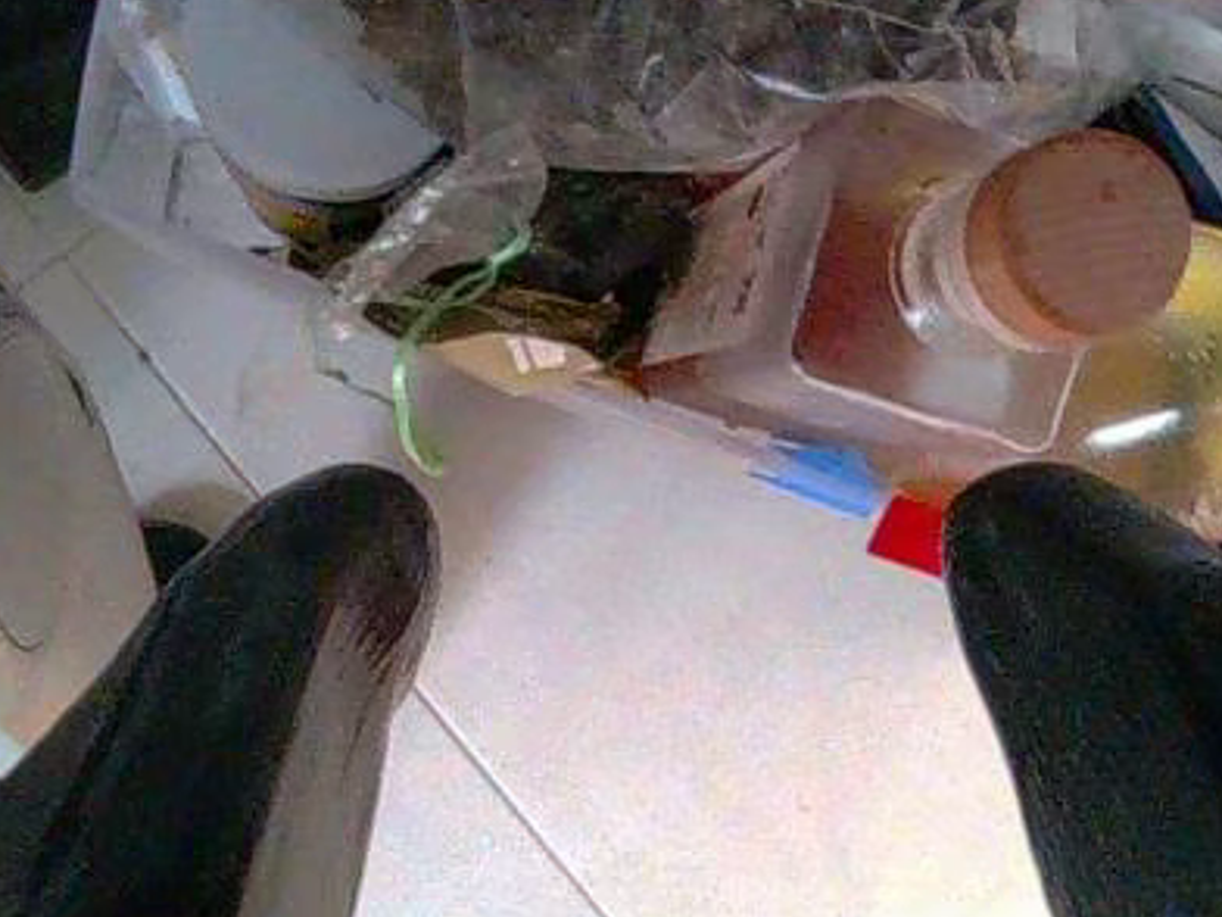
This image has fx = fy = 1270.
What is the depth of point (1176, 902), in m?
0.068
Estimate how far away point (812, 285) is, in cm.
23.6
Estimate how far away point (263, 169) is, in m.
0.357
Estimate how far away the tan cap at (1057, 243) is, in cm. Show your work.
True size ≈ 3.3 cm
Endpoints: (971, 272), (1181, 202)
Size in pixels = sqrt((1181 - 971)^2 + (272 - 202)^2) = 221 px
Distance = focal length * true size / size in pixels = 1270 * 3.3 / 221 = 19.0 cm
